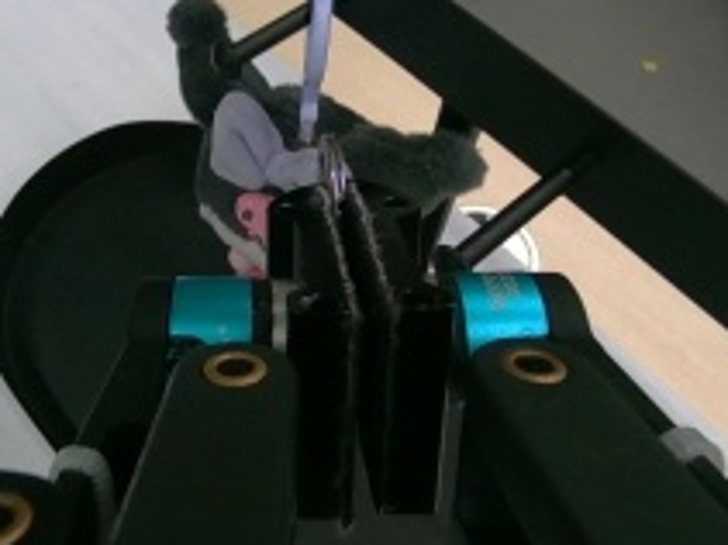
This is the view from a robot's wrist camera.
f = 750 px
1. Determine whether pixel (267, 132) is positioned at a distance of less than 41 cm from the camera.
Yes.
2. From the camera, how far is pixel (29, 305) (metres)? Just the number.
0.314
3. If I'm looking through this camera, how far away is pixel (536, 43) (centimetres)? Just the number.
133.5
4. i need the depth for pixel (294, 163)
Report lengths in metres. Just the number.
0.196
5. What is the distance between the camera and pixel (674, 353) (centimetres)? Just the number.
36.1
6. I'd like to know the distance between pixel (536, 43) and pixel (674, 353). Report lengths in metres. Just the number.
1.079
